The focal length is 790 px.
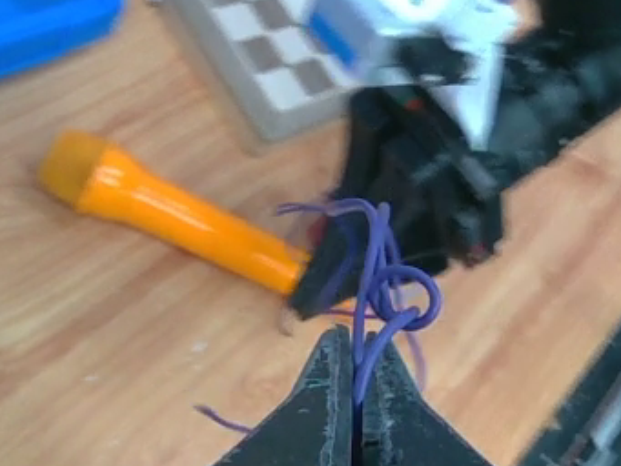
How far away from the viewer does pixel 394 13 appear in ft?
0.850

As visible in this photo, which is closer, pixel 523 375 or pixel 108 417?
pixel 108 417

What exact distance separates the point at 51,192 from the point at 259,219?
14.0 cm

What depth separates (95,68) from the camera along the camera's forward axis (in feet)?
1.852

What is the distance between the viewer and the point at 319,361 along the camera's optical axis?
122mm

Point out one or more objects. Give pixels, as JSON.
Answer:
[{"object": "wire", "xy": [381, 273]}]

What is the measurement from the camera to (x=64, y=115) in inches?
21.20

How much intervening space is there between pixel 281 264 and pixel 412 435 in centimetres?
43.1

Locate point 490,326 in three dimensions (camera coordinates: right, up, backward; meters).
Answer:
(0.143, -0.074, -0.612)

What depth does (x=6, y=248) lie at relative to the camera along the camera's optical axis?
1.588 feet

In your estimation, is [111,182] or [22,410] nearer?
[22,410]

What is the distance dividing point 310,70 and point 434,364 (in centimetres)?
24.4

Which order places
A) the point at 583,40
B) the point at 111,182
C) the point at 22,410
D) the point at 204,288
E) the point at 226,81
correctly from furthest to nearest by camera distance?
the point at 226,81, the point at 204,288, the point at 111,182, the point at 22,410, the point at 583,40

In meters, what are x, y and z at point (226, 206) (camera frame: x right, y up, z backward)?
(-0.058, 0.018, -0.559)

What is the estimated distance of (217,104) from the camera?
1.948 feet

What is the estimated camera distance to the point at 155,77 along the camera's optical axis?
1.910 ft

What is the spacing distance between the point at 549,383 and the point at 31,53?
44.5 cm

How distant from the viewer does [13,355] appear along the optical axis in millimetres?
459
